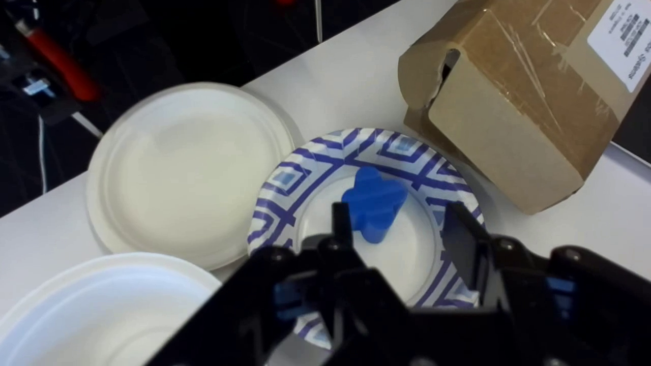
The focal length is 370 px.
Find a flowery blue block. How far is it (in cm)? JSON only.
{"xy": [374, 203], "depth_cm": 23.1}
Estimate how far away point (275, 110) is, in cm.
31.5
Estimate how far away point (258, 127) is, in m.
0.30
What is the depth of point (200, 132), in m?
0.30
